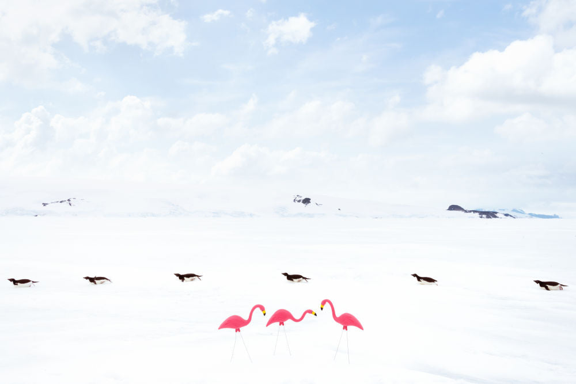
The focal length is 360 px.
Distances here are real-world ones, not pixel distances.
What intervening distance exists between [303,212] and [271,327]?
68.2 metres

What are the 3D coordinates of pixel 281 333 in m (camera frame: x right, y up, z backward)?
(-0.10, -2.41, -6.06)

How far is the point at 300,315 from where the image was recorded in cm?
755

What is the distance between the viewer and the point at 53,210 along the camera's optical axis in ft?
182

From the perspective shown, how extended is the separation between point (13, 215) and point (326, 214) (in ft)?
175

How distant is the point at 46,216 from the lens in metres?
52.3

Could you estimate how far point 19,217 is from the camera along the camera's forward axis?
50.1m

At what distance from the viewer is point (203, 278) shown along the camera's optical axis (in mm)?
10875

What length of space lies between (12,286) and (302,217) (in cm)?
6341

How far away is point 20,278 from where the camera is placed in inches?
425

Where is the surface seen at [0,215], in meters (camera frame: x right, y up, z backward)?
(-41.55, -3.33, -51.38)

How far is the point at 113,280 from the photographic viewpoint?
10.5m

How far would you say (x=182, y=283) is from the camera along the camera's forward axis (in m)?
10.1

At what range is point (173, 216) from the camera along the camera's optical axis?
60.5 meters

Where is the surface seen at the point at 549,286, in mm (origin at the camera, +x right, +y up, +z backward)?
(6702, -2424, -9109)
